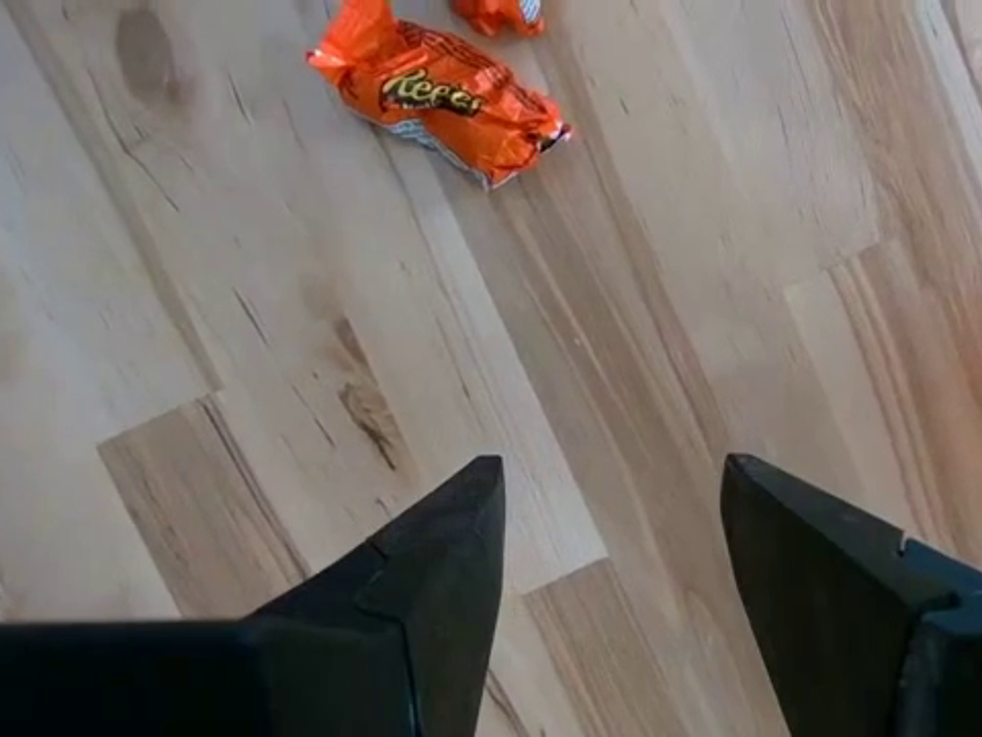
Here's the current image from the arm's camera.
How far forward until the jaws are level with the orange candy at (x=414, y=78)?
(1) 21 centimetres
(2) 11 centimetres
2
Calculate the gripper-frame translation, excluding approach, that aligns the gripper with the orange candy at (x=414, y=78).
(1) left: 5 centimetres and up: 7 centimetres
(2) right: 5 centimetres and down: 7 centimetres
(3) left: 5 centimetres and down: 7 centimetres
(4) right: 5 centimetres and up: 7 centimetres
1
